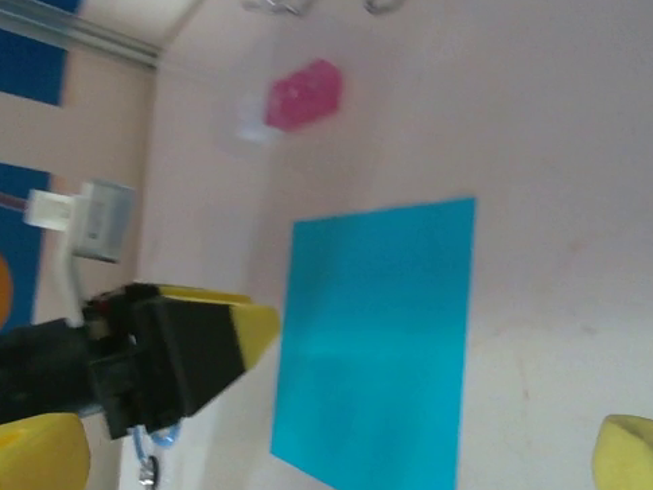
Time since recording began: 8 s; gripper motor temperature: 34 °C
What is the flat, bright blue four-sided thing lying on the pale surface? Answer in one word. Paper
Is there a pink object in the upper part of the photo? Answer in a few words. Yes, there is.
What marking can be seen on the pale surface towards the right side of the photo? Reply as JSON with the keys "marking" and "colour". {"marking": "faint smudges", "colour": "reddish brown"}
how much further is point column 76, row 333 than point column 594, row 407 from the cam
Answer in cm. 4.4 cm
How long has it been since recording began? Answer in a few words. 8 seconds
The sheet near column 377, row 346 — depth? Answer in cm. 35.2 cm
